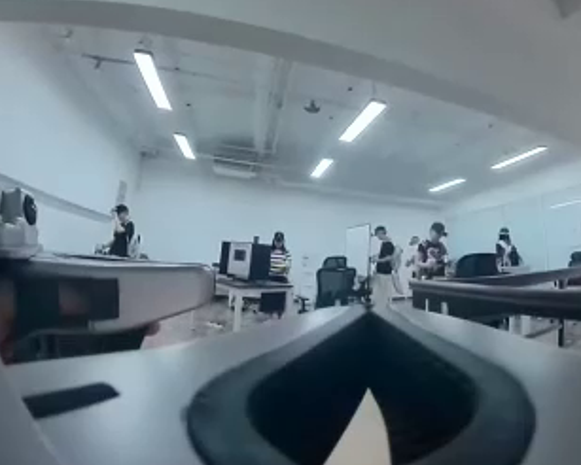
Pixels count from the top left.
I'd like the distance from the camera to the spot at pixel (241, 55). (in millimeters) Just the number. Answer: 3201
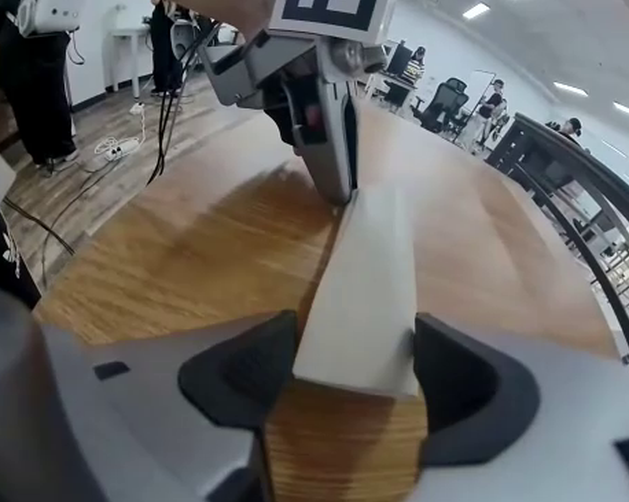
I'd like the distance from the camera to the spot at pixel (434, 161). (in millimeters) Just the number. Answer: 354
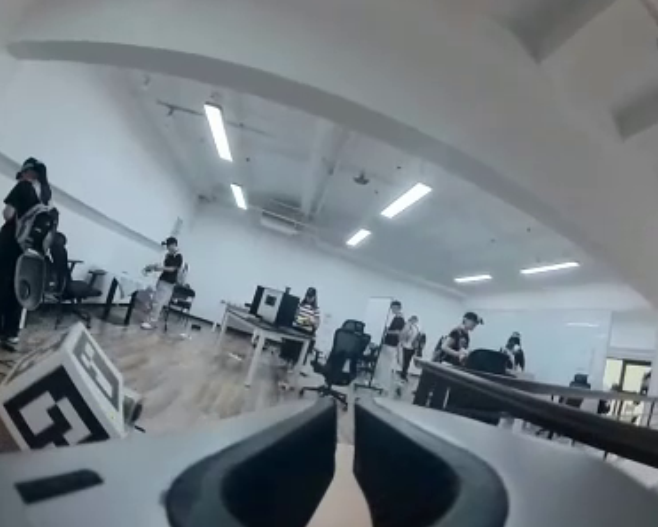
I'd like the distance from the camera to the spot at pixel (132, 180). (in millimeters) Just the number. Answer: 3675
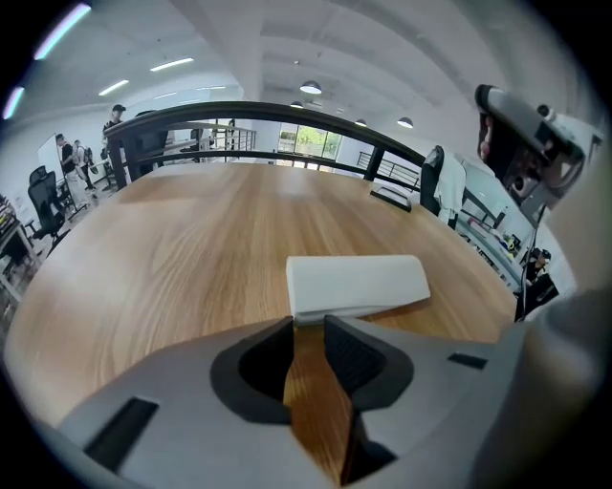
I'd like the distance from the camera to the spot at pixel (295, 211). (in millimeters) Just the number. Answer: 265
